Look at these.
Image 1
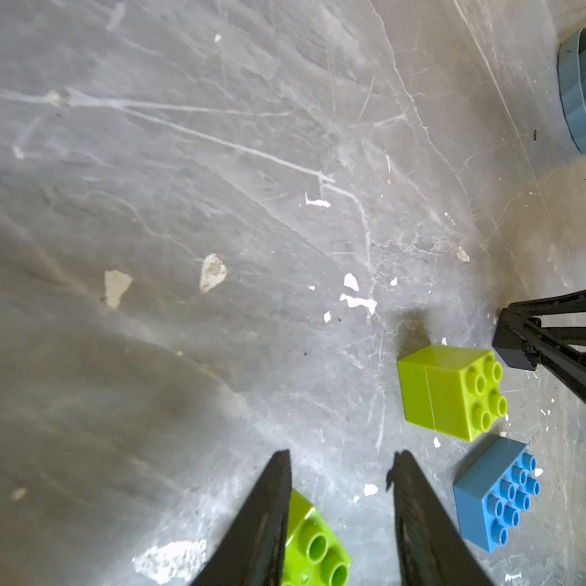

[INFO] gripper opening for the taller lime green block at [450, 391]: 1.9 inches
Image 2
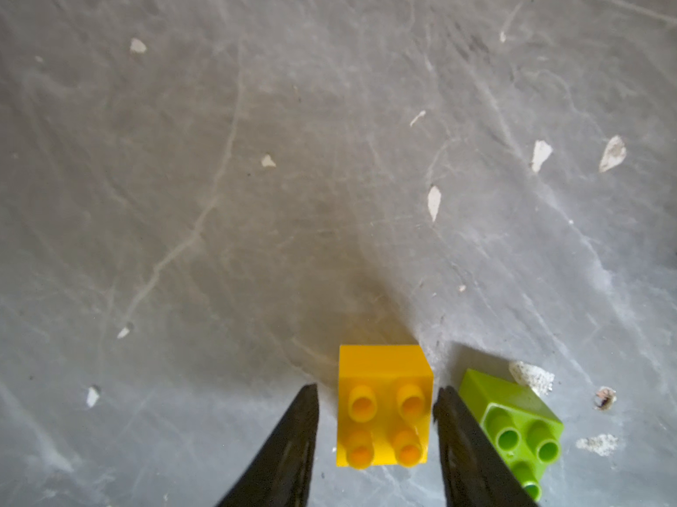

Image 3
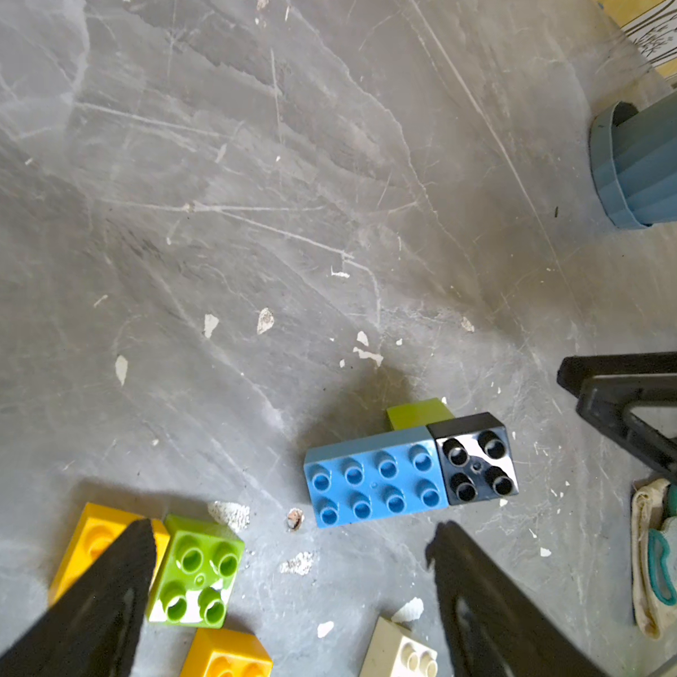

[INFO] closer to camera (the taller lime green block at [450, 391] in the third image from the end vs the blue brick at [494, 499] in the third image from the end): the taller lime green block
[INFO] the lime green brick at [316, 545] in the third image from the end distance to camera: 4.6 inches
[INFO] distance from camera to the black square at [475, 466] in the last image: 7.0 inches
